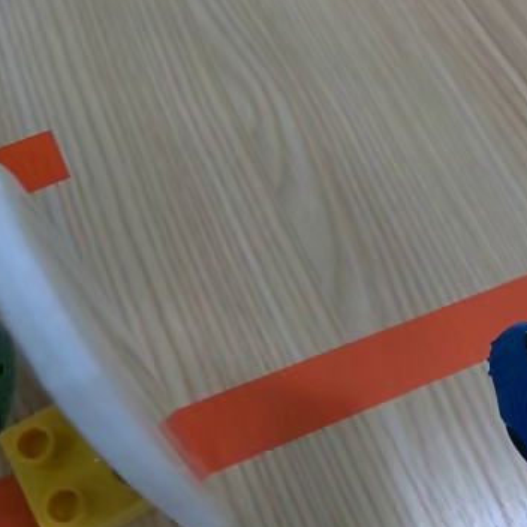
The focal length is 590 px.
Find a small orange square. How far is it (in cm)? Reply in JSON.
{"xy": [33, 159], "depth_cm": 19.5}
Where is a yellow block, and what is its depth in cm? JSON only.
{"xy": [80, 502], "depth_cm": 13.8}
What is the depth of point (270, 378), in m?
0.176
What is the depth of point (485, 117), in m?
0.219
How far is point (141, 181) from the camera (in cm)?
19.6
